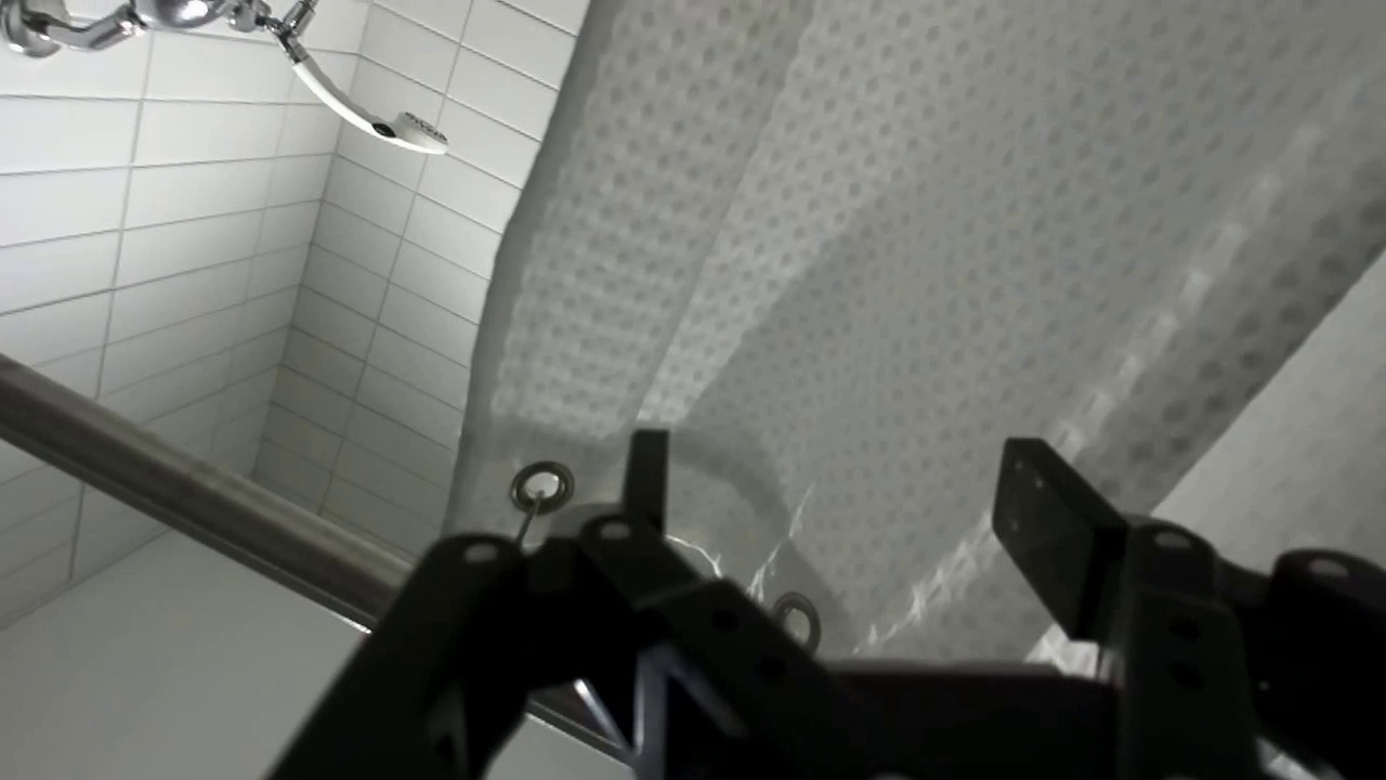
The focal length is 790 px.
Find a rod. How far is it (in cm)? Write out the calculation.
Location: (207, 495)
Edge pixels: (171, 526), (205, 461)
Apparent span = sqrt((205 - 171)^2 + (526 - 461)^2) = 73 px
Actual span: about 2.4 cm
Distance = focal length * actual span / apparent span = 790 * 2.4 / 73 = 26.0 cm
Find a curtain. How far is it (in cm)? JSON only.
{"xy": [920, 272], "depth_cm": 22.7}
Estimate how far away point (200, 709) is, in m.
1.05
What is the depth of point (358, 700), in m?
0.09
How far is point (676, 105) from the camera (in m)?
0.20
